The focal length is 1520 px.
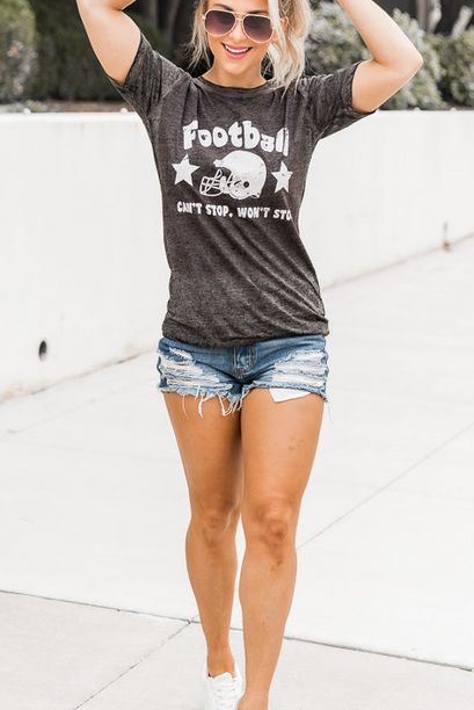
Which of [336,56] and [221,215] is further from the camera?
[336,56]

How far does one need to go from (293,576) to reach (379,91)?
45.1 inches

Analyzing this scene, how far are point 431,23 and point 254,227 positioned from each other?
28.1 m

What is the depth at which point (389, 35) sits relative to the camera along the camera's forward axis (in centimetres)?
355

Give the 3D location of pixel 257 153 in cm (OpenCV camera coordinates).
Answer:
(5, -46, 346)

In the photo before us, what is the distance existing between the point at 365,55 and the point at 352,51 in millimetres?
119

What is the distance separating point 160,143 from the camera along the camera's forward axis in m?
3.53

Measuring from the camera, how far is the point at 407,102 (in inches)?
564

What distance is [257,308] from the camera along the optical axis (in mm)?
3490

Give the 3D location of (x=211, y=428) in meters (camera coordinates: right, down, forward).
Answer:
(-0.06, 0.17, 3.58)

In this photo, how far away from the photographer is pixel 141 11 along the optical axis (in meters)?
21.1

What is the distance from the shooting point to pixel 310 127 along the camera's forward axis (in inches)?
140

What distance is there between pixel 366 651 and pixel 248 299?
1.43 meters

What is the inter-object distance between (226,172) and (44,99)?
10.7m

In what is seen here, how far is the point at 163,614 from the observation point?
4750mm

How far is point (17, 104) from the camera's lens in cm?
1053

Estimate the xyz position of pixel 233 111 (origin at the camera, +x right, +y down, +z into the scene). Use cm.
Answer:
(-1, -56, 349)

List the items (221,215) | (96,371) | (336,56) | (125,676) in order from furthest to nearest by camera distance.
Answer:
(336,56) → (96,371) → (125,676) → (221,215)

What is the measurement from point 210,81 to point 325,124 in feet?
0.95

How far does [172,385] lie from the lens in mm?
3609

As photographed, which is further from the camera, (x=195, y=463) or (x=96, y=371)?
(x=96, y=371)

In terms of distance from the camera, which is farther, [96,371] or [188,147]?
[96,371]

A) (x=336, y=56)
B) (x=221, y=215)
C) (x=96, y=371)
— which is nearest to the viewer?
(x=221, y=215)
